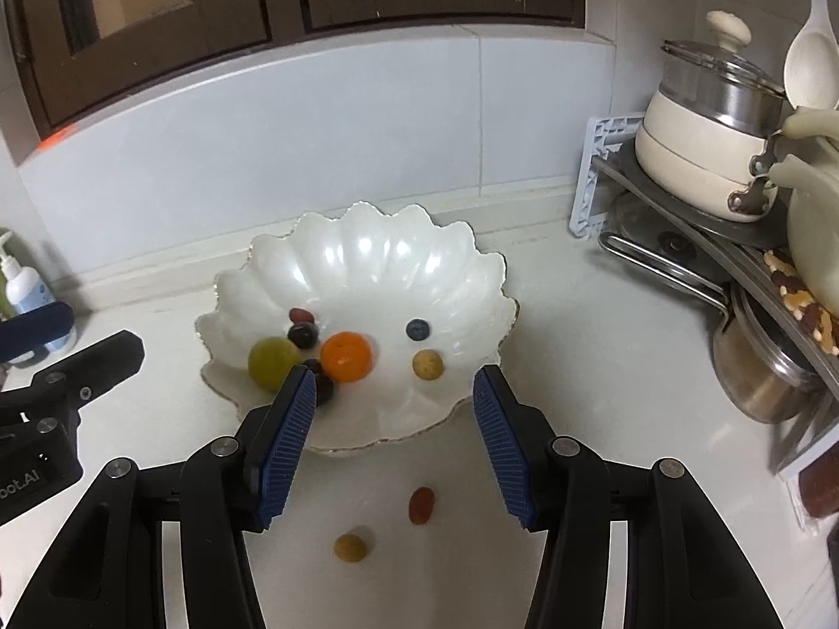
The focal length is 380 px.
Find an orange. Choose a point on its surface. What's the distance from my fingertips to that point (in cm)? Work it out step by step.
Where the fingertips would meet: pixel (397, 376), depth ≈ 12.9 cm
Orange: pixel (345, 354), depth ≈ 31.5 cm
Ahead = object depth - fingertip depth = 31.5 - 12.9 = 18.6 cm
Right of the fingertips ≈ -4.2 cm
Down from the fingertips ≈ 3.4 cm
Distance = √(ahead² + right² + down²) = √(18.6² + (-4.2)² + 3.4²) = 19.4 cm
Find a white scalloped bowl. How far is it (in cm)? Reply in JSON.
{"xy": [369, 271], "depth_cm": 42.9}
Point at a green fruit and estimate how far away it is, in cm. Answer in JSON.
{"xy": [273, 354], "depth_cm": 30.4}
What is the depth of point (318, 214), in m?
0.428
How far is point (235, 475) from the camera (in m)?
0.071
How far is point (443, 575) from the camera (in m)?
0.204
